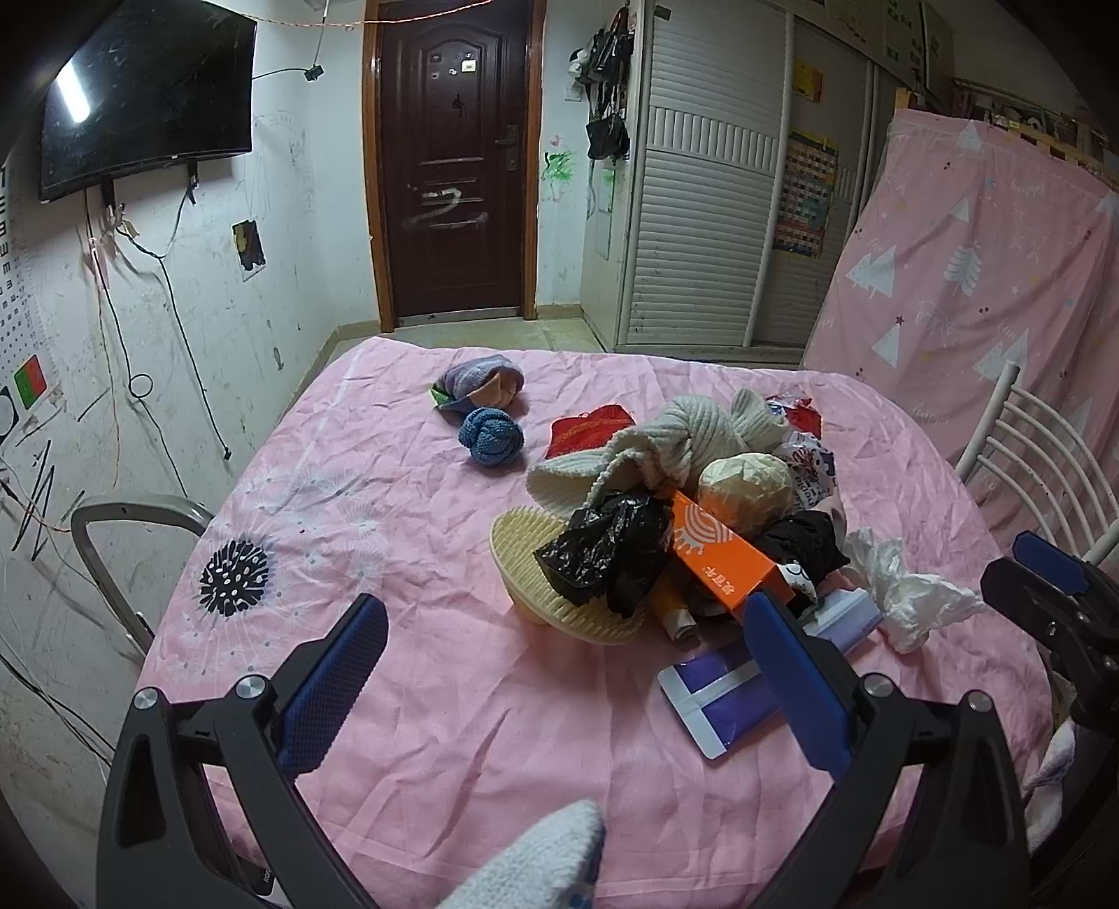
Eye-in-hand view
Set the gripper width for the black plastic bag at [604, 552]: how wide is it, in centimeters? 5.4
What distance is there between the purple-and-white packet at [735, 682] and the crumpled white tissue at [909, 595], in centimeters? 10.4
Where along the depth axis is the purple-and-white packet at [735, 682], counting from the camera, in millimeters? 153
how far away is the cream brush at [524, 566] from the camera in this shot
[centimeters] 16.6
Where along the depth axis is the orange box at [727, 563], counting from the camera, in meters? 0.156
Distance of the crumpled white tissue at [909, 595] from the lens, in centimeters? 15.5
